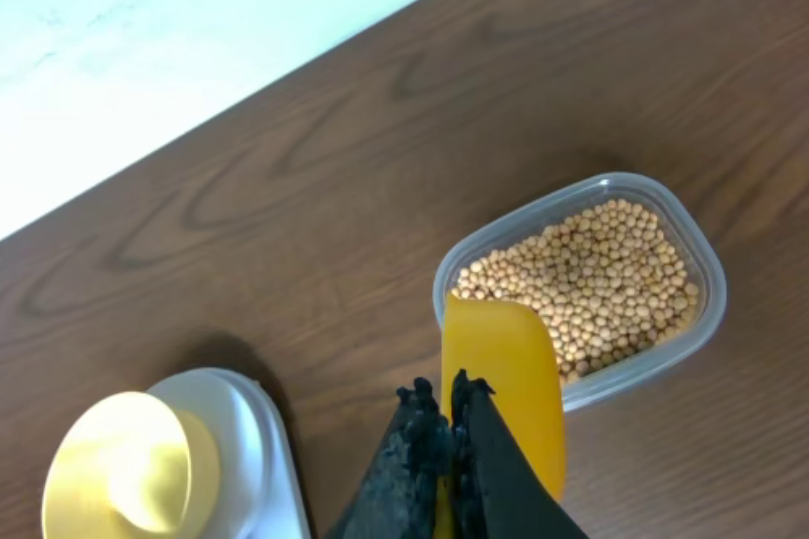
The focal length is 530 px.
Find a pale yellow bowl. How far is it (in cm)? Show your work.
Pixel: (131, 489)
Opposite edges: (52, 465), (219, 465)
Span in the image = 219 - 52 = 167 px
Actual span ≈ 11.6 cm
Distance from the camera = focal length · actual span / span in the image = 530 · 11.6 / 167 = 36.8 cm
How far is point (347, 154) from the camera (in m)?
0.482
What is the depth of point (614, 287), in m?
0.318
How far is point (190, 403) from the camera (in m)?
0.390
